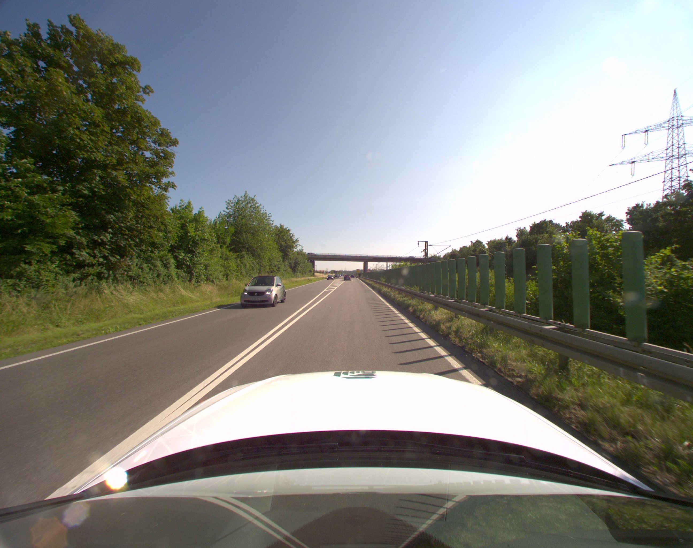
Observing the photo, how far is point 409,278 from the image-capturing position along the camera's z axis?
14.2 meters

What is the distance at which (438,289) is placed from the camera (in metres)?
9.55

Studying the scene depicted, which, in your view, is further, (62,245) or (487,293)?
(62,245)

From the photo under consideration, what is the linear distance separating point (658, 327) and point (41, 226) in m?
16.8

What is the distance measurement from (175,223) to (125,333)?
9.97 meters

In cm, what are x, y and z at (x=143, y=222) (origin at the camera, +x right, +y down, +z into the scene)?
(-937, -222, 1171)

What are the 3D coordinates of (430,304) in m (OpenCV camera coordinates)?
(3.44, 1.40, 11.34)

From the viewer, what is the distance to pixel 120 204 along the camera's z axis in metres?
10.9

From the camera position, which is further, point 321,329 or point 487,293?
point 321,329

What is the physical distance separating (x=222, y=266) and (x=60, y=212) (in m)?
14.9

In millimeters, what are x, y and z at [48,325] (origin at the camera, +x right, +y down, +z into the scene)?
(-8956, 1555, 7671)

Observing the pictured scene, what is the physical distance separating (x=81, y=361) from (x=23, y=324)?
465 centimetres

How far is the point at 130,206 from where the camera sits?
11.9 m

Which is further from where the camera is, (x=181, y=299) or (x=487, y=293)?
(x=181, y=299)

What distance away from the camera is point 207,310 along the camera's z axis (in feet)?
38.5

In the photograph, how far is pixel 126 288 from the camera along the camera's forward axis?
38.4 ft

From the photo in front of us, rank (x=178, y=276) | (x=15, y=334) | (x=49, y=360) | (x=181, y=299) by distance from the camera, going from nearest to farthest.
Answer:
(x=49, y=360) < (x=15, y=334) < (x=181, y=299) < (x=178, y=276)

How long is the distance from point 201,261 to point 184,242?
154cm

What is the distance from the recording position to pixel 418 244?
143ft

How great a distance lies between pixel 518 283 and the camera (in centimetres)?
488

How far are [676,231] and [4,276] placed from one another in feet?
166

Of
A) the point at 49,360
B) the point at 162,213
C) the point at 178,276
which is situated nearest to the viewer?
the point at 49,360

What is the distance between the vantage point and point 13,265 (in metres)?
8.39
